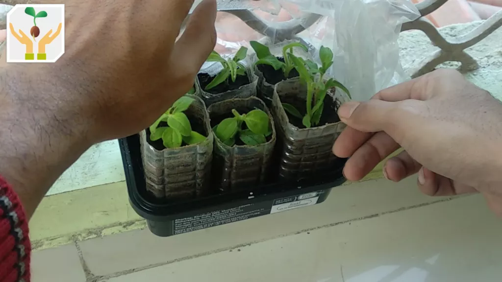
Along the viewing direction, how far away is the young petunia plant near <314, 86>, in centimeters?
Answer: 58.2 cm
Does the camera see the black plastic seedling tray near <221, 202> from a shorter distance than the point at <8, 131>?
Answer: Nope
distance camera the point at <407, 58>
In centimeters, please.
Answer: 73.1 cm
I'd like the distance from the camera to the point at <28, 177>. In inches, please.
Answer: 17.8 in
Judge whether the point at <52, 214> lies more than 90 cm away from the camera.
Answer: Nope
